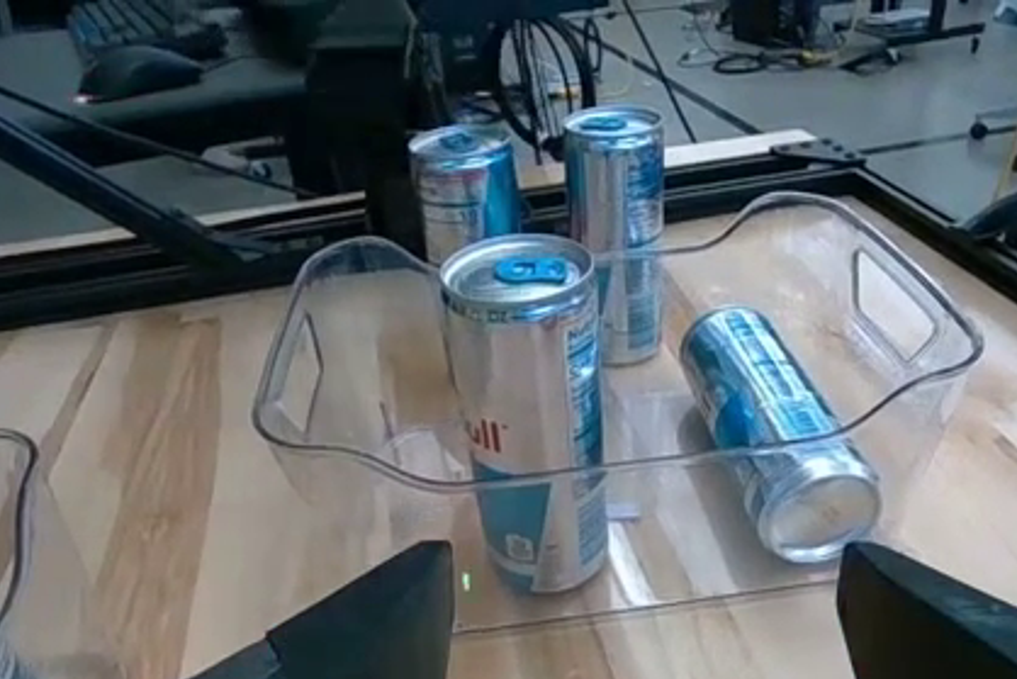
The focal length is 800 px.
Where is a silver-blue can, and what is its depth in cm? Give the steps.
Location: (465, 159)
Edges: (419, 198), (517, 181)
Apparent span = √((517 - 419)² + (198 - 181)²) = 99 px
Physical span ≈ 5.0 cm
Depth = focal length × physical span / apparent span = 800 × 5.0 / 99 = 40.4 cm
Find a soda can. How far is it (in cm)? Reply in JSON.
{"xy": [519, 283], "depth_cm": 26.3}
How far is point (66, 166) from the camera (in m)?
0.507
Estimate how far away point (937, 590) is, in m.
0.088
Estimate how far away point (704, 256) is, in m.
0.585
